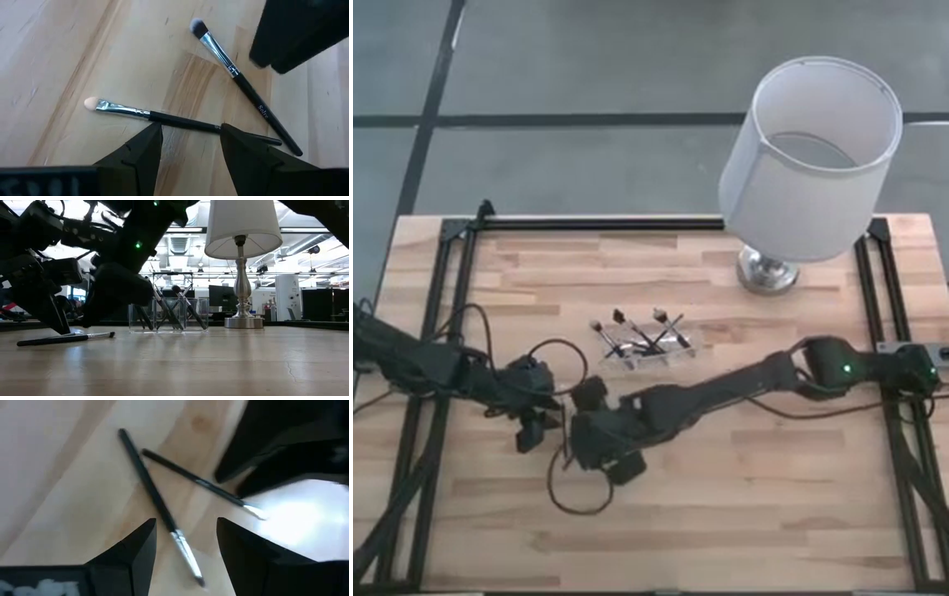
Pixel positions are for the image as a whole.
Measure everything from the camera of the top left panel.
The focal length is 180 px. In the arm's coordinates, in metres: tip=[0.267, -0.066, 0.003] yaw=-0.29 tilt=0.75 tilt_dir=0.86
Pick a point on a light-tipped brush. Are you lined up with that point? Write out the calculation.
Light-tipped brush: at (141, 113)
Going straight down, the gripper lands at: (192, 130)
Offset right in the image ≈ -0.033 m
Offset up in the image ≈ 0.008 m
Image right, in the arm's axes = (cos(yaw), sin(yaw)) = (cos(-0.29), sin(-0.29)) = (0.958, -0.286)
Image up, in the arm's axes = (-sin(yaw), cos(yaw)) = (0.286, 0.958)
Move = offset right · image right + offset up · image up = -0.033 · (0.958, -0.286) + 0.008 · (0.286, 0.958) = (-0.029, 0.017) m
Goal = tip + move = (0.267, -0.066) + (-0.029, 0.017) = (0.238, -0.049) m
Distance to move = √((-0.029)² + 0.017²) = 0.034 m
Lined up (within 0.02 m)? 0.034 ≥ 0.02, so no
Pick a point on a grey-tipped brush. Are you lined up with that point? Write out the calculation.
Grey-tipped brush: at (239, 81)
Going straight down, the gripper lands at: (192, 130)
Offset right in the image ≈ 0.036 m
Offset up in the image ≈ 0.036 m
Image right, in the arm's axes = (cos(yaw), sin(yaw)) = (cos(-0.29), sin(-0.29)) = (0.958, -0.286)
Image up, in the arm's axes = (-sin(yaw), cos(yaw)) = (0.286, 0.958)
Move = offset right · image right + offset up · image up = 0.036 · (0.958, -0.286) + 0.036 · (0.286, 0.958) = (0.045, 0.024) m
Goal = tip + move = (0.267, -0.066) + (0.045, 0.024) = (0.312, -0.042) m
Distance to move = √(0.045² + 0.024²) = 0.051 m
Lined up (within 0.02 m)? 0.051 ≥ 0.02, so no
